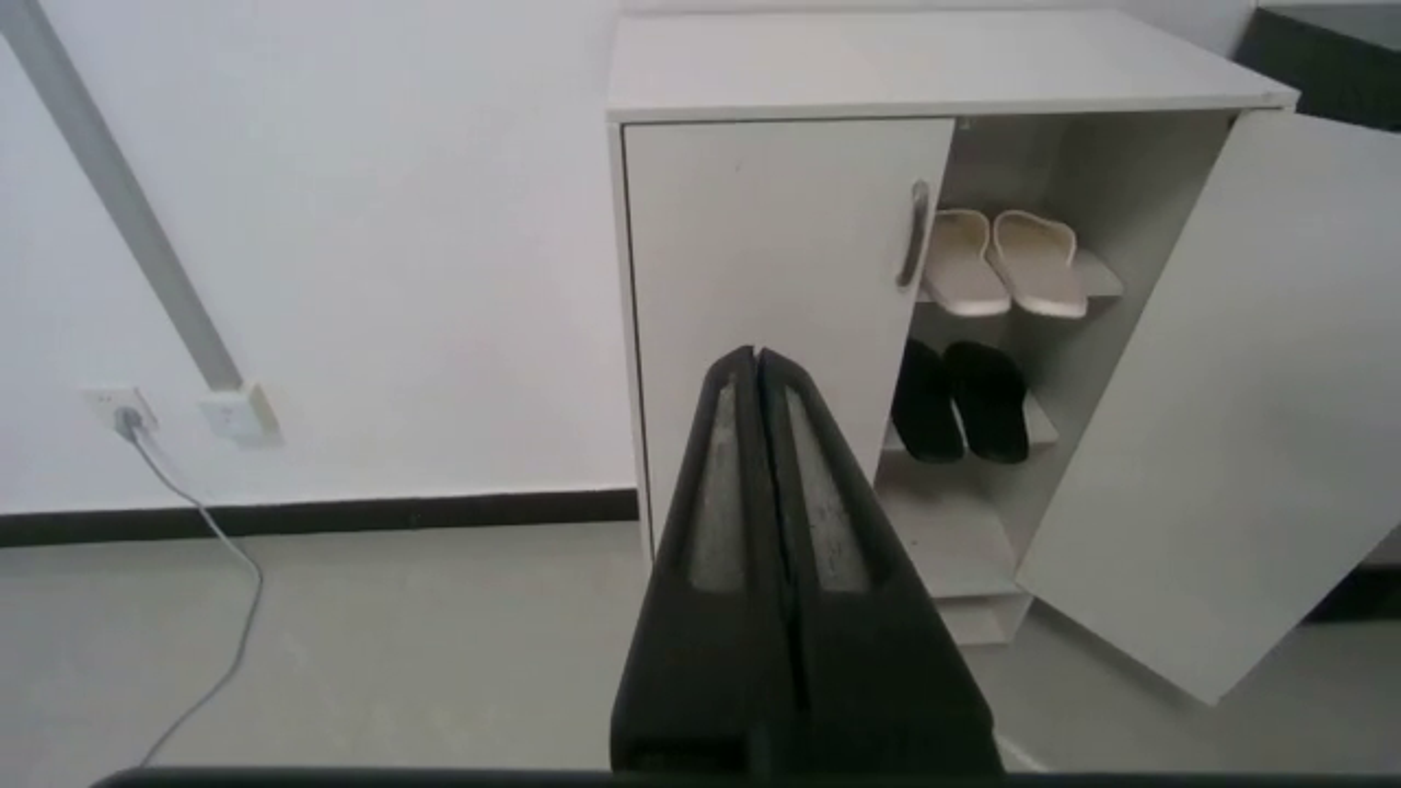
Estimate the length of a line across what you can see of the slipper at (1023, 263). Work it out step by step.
Physical span ≈ 7.4 cm
Edge pixels: (992, 263), (1071, 263)
Apparent span = 1071 - 992 = 79 px
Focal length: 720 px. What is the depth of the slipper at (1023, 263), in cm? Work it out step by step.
Distance from the camera = focal length · physical span / apparent span = 720 · 7.4 / 79 = 67.4 cm
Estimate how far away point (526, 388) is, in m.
0.97
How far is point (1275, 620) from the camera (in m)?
0.68
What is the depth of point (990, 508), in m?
0.99
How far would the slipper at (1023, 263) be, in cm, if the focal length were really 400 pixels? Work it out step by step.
Distance from the camera = focal length · physical span / apparent span = 400 · 7.4 / 79 = 37.5 cm
